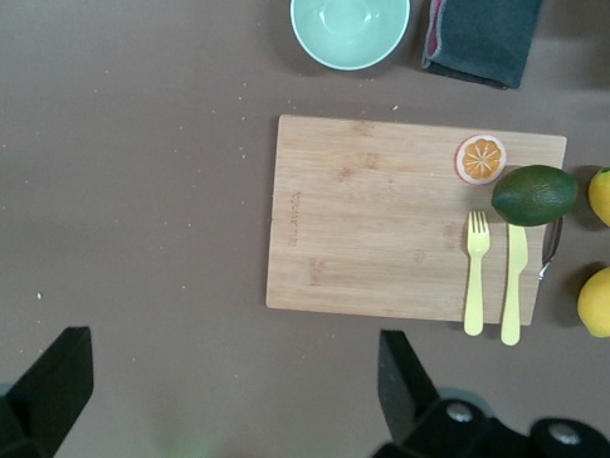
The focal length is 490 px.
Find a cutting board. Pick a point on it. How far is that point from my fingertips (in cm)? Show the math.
Where the fingertips would meet: at (240, 341), depth ~ 16.4 cm
Cutting board: at (371, 199), depth ~ 57.0 cm
Forward = object depth - fingertip depth = 57.0 - 16.4 = 40.6 cm
Right of the fingertips ~ 12.7 cm
Down from the fingertips ~ -1.9 cm
Total distance = sqrt(forward**2 + right**2 + down**2) = sqrt(40.6**2 + 12.7**2 + (-1.9)**2) = 42.6 cm
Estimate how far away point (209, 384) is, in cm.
64.2
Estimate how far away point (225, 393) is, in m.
0.643
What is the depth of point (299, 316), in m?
0.617
